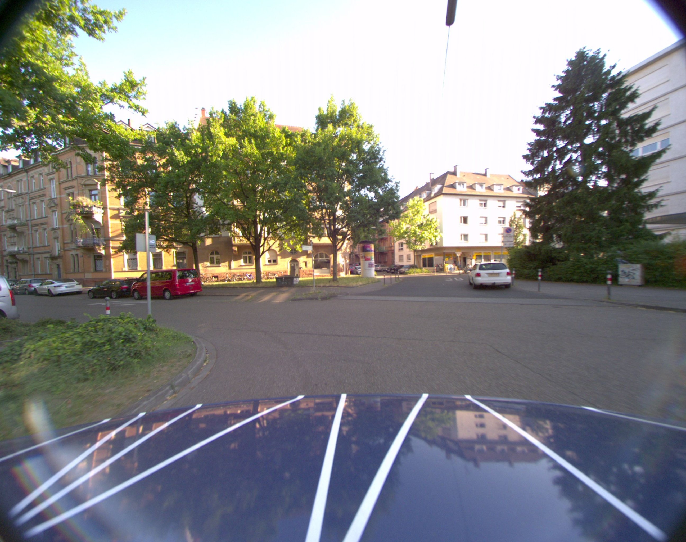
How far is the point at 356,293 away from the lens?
1381 cm

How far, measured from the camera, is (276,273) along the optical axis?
3191cm

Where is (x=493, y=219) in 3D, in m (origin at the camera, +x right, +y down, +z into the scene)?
(24.48, -8.92, 39.64)

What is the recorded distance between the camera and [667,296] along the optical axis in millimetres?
9114

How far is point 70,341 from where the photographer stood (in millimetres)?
4235

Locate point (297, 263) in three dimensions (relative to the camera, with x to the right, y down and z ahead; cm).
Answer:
(-637, -142, 3275)

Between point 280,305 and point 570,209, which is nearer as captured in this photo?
point 280,305

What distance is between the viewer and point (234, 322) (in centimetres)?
804

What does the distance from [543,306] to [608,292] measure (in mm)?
4638

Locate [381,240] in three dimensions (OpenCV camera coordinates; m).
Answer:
(9.55, -8.69, 62.45)

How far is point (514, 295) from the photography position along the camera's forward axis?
10485mm

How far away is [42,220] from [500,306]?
5080 centimetres

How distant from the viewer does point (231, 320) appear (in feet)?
27.3

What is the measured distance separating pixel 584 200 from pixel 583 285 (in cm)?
522

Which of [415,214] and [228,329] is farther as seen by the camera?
[415,214]

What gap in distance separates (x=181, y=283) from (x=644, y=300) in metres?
21.6

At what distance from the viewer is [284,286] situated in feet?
60.7

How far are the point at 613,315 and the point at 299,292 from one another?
13866 millimetres

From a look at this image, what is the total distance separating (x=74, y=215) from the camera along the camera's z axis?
2508 cm

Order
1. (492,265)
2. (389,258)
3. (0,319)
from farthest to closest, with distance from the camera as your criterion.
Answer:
(389,258) > (492,265) > (0,319)

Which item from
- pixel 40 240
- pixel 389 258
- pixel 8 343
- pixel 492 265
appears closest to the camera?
pixel 8 343

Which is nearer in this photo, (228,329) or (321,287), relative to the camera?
(228,329)

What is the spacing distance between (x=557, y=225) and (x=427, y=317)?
644 inches
